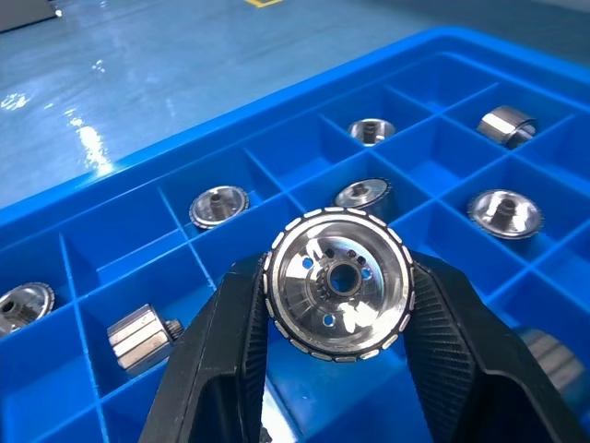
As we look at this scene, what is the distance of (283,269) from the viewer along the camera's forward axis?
0.287 feet

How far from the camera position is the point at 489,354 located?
60 mm

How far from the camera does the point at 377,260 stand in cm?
8.7

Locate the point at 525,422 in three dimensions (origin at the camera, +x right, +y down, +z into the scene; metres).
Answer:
(0.037, 0.032, 0.056)

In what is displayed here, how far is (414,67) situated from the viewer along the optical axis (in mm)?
228

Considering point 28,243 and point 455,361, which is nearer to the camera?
point 455,361

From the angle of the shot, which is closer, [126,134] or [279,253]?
[279,253]

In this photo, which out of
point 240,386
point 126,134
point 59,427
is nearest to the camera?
point 240,386

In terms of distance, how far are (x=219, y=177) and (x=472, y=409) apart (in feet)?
0.544

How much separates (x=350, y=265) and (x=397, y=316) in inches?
0.61

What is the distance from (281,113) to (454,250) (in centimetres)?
11.3

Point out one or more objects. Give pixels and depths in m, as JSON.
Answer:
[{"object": "roller", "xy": [337, 281], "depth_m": 0.088}]

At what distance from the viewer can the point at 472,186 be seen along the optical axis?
17.7cm

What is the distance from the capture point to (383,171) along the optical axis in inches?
7.44

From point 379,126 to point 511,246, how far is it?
99 mm

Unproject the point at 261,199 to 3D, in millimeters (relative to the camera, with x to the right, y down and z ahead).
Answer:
(-16, -12, 212)

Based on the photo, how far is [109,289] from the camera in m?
0.153

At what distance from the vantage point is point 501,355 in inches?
2.38
